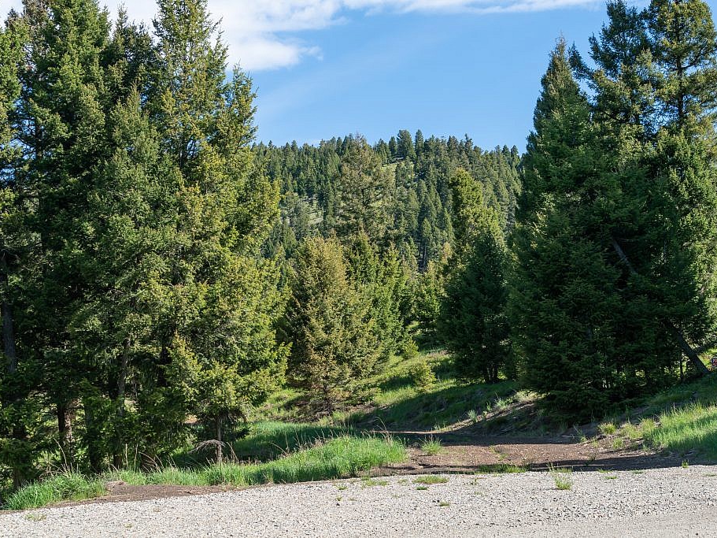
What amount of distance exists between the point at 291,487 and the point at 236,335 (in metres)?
8.21

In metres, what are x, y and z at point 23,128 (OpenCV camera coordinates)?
(-11.24, -4.73, 19.65)

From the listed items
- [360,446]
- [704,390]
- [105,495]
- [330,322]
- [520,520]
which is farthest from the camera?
[330,322]

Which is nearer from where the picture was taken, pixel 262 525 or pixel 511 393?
pixel 262 525

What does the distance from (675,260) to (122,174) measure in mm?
17931

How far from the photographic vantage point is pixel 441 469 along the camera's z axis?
11716mm

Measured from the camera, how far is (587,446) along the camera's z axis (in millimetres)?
14968

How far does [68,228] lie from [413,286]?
4445 cm

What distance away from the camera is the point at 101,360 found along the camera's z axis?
17684mm

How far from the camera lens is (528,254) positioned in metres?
20.3

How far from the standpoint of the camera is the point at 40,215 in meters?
19.2

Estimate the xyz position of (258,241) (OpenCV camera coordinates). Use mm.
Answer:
(-3384, -933, 19661)

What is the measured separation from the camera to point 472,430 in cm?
2289

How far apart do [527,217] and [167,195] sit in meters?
22.8

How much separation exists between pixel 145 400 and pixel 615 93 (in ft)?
72.4

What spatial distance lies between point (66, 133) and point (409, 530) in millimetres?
17566

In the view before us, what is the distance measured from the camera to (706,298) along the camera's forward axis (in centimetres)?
1962

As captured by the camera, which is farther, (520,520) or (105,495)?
(105,495)

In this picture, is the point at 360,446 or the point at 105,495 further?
the point at 360,446

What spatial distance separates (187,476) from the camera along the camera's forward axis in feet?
37.3

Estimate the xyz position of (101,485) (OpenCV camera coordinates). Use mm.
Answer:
(-4512, 3799, 10242)

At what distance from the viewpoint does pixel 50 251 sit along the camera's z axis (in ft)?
63.4

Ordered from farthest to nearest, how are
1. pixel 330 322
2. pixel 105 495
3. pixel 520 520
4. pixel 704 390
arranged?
1. pixel 330 322
2. pixel 704 390
3. pixel 105 495
4. pixel 520 520
